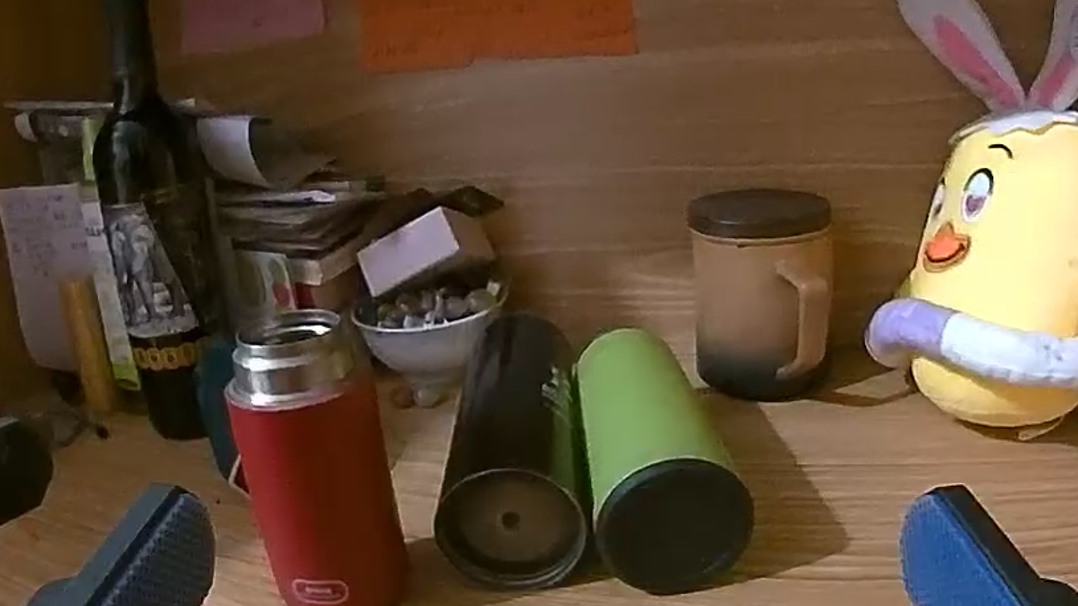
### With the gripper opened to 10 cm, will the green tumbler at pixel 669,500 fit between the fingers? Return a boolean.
True

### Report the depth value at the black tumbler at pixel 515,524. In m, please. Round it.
0.34 m.

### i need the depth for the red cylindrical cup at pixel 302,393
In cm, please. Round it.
29 cm.

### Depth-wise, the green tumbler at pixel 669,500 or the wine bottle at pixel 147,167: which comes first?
The green tumbler.

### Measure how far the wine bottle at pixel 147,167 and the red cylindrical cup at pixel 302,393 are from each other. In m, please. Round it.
0.25 m.

